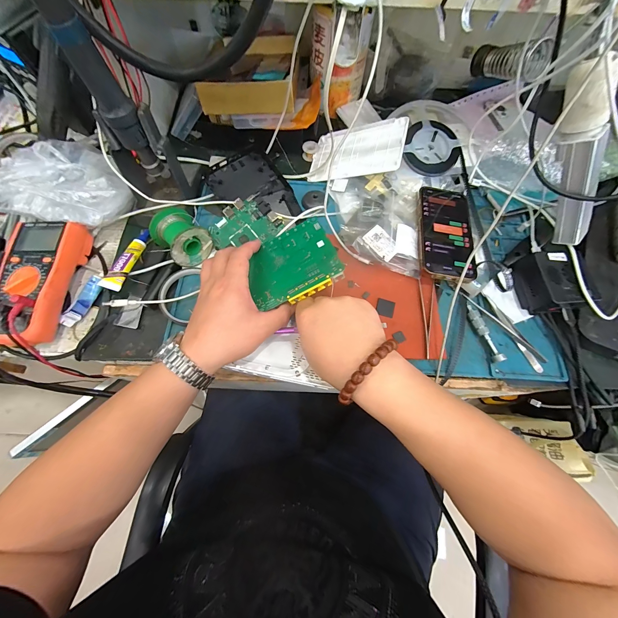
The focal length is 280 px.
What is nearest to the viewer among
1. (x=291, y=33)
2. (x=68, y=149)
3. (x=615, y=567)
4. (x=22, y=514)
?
(x=615, y=567)

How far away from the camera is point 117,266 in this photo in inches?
15.60

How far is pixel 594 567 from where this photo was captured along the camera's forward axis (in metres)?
0.20

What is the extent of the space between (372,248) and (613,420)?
106.0 cm

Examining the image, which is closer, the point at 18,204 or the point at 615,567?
the point at 615,567

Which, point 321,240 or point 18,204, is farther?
point 18,204

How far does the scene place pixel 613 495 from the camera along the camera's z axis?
40.29 inches

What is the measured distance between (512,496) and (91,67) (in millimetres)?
572

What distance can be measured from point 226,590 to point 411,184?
1.807ft

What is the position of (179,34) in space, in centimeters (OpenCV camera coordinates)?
(-25.4, -53.9, 54.2)

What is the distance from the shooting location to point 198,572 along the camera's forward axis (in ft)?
0.79

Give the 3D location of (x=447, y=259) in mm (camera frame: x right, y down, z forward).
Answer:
(199, -72, 398)

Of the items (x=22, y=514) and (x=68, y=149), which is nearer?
(x=22, y=514)

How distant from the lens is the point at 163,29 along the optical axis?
0.54 meters

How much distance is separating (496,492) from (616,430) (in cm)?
102.7

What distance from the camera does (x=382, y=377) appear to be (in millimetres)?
256

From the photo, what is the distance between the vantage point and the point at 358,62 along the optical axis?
1.605ft

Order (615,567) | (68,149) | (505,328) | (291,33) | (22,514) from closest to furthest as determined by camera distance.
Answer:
(615,567), (22,514), (505,328), (68,149), (291,33)

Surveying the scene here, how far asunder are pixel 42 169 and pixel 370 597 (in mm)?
651

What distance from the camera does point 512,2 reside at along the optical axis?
0.984ft

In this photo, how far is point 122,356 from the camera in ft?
1.25

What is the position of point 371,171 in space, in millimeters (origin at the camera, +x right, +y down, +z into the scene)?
(99, -218, 437)

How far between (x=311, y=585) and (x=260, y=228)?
1.336 feet
